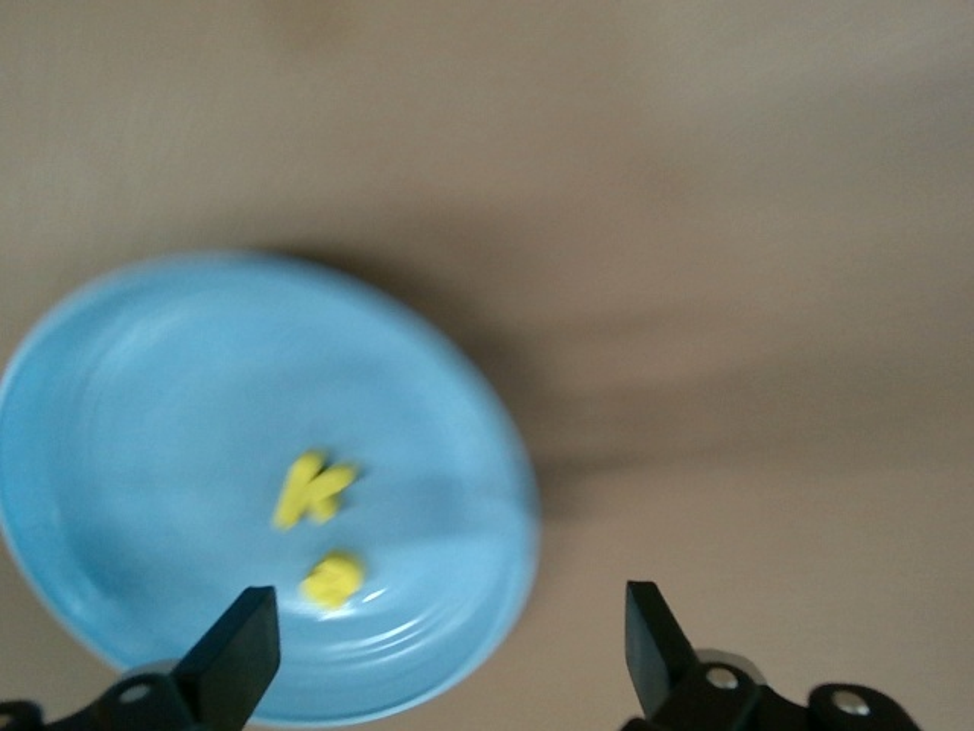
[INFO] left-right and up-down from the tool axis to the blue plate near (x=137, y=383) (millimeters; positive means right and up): [-119, 54]
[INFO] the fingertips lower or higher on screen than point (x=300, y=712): higher
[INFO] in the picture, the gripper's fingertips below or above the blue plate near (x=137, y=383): below
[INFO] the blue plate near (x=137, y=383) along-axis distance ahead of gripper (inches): 2.2
